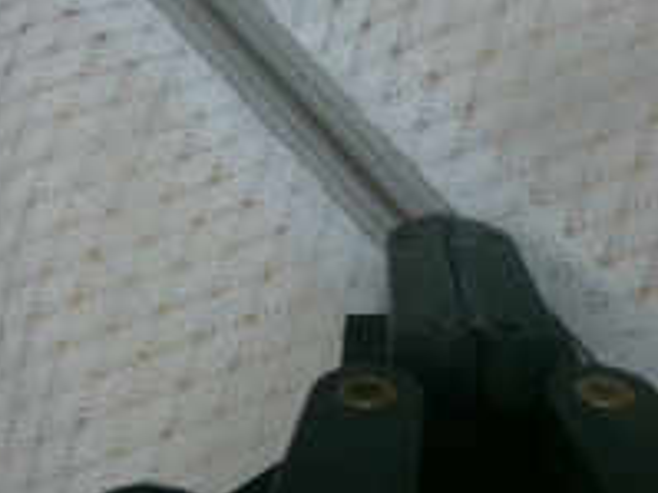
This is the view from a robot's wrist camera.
what is distance of point 14,183 to the camera
Give it in millimetres. Just the number.
=> 115
Depth reading at point 586,47? Give it in millimetres. Just the number.
=> 120
Estimate how far from the lens point 348,183 is. Give it in millimetres. Just the number.
=> 105
Check if point 239,375 is closer to camera than point 418,368.
=> No.
What's the range from the camera to point 246,378? Give it in millimetres. Just the number.
=> 102
